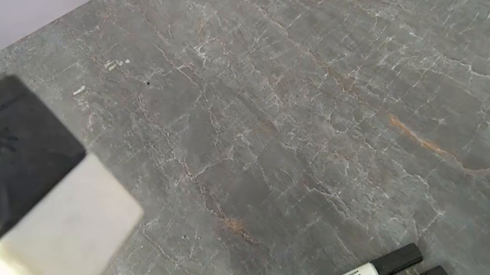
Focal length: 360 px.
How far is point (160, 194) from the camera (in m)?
0.350
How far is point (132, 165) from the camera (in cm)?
37.6
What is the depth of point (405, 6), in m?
0.387
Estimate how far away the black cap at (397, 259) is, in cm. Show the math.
Actual span ≈ 3.3 cm
Edges: (376, 270), (419, 250)
Apparent span = sqrt((419 - 376)^2 + (270 - 250)^2) = 47 px
Depth = focal length * actual span / apparent span = 360 * 3.3 / 47 = 25.3 cm
